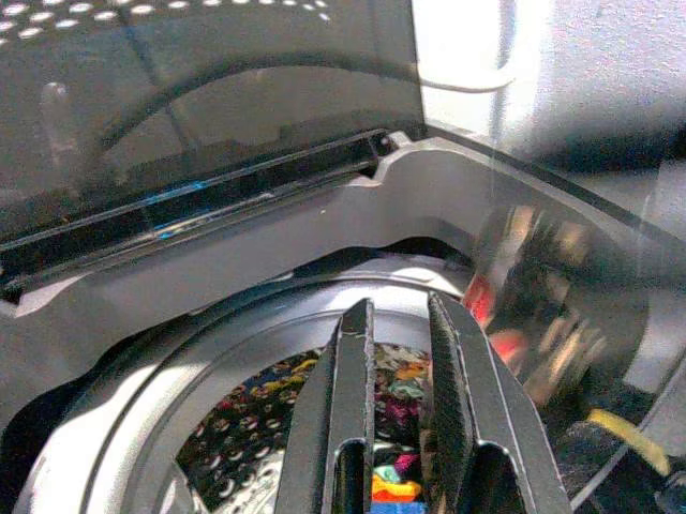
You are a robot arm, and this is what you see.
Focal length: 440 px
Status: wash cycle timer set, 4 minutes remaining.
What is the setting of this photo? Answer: The open top of a washing machine
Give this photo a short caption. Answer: Gripper over an open washing machine
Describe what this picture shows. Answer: A dark two-fingered gripper points down into an open top-loading washing machine with a metal drum and some colorful fabric inside, while a blurry patterned item appears on the right.
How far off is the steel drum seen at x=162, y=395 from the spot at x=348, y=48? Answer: 13.6 inches
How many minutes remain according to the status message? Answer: The status message says 4 minutes remain.
